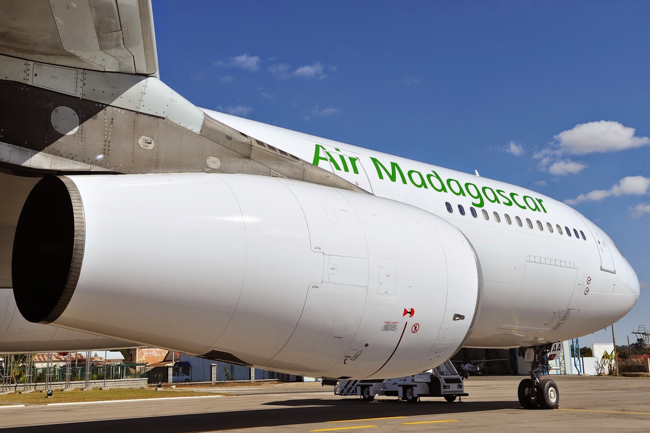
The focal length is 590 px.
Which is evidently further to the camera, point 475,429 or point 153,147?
point 475,429

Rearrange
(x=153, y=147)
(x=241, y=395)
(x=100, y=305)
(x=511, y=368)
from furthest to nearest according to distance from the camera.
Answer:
(x=511, y=368)
(x=241, y=395)
(x=153, y=147)
(x=100, y=305)

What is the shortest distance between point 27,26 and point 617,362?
60.7 meters

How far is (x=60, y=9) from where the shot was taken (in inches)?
210

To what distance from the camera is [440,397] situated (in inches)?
762

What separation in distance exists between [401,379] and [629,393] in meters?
8.72

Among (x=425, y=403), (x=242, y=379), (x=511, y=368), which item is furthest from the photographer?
(x=511, y=368)

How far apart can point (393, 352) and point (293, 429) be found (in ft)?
8.35

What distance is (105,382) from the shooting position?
103 ft

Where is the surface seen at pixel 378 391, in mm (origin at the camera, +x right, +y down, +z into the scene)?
(1780, 5776, 19516)

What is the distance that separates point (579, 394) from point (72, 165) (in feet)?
65.4

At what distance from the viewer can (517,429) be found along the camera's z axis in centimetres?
870

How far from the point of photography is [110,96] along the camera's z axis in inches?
266

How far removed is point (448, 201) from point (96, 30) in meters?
6.70

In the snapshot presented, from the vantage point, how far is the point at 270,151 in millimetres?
7926

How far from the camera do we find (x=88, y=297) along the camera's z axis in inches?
229

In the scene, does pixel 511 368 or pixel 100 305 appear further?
pixel 511 368

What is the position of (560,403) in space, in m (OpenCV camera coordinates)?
(6.13, 4.88, 15.40)

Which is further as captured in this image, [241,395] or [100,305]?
[241,395]

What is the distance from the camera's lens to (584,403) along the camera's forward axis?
1543 cm

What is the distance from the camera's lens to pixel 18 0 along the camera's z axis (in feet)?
16.7

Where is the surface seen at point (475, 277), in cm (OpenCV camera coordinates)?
(209, 84, 820)

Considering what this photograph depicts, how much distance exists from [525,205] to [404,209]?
526cm
